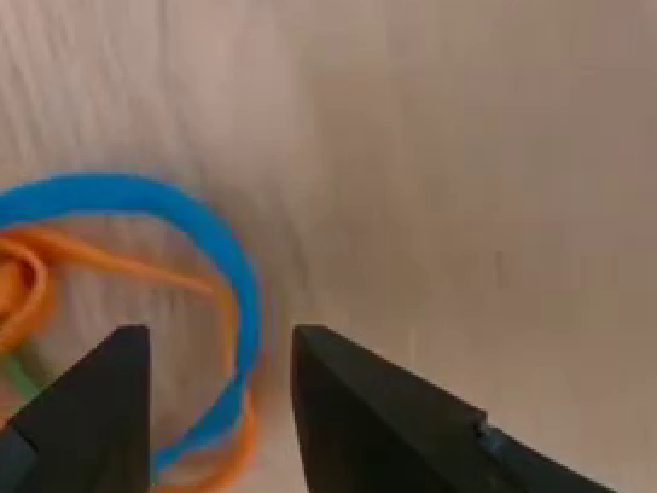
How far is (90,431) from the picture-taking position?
0.223ft

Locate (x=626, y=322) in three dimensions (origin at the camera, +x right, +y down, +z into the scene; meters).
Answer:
(0.040, 0.010, 0.119)

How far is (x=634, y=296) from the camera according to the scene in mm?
119

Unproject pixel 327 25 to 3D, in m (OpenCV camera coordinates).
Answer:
(-0.001, -0.032, 0.115)

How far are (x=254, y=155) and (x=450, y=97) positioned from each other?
2.9 cm

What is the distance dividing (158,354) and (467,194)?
0.052 metres

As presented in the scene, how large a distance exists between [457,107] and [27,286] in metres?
0.070

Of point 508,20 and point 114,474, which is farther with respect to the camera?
point 508,20

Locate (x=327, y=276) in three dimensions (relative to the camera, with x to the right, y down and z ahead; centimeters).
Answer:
(-0.1, 0.4, 12.0)

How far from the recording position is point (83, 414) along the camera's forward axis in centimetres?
7.1

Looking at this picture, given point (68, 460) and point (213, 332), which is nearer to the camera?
point (68, 460)

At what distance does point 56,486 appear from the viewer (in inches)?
2.30

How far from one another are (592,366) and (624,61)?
1.66 inches

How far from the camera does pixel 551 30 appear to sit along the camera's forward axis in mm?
114

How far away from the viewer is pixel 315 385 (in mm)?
98

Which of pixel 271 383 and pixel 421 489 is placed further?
pixel 271 383

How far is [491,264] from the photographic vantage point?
0.390ft

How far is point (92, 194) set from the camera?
0.383ft

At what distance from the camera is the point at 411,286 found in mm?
120

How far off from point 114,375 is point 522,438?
6.6cm
